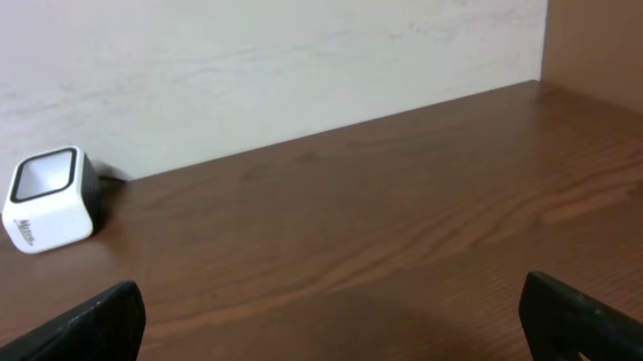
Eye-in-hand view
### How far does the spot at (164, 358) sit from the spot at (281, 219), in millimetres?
It comes to 180 millimetres.

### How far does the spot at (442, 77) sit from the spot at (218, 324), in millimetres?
It comes to 507 millimetres.

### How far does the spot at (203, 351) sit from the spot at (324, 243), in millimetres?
It comes to 145 millimetres.

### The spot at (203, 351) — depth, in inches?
Depth: 11.4 inches.

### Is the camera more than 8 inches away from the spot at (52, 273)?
yep

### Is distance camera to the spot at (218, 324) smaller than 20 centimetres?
nope

